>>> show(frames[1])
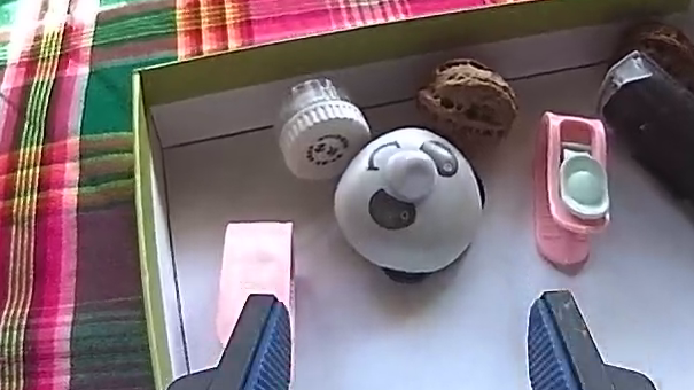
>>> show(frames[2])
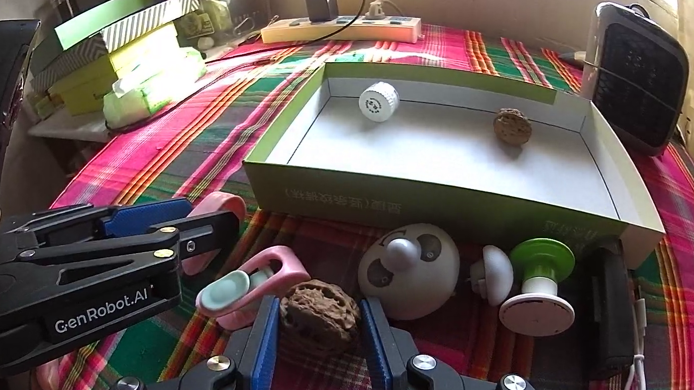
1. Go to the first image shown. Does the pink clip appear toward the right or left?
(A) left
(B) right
(B)
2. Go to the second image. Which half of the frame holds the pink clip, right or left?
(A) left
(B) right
(A)
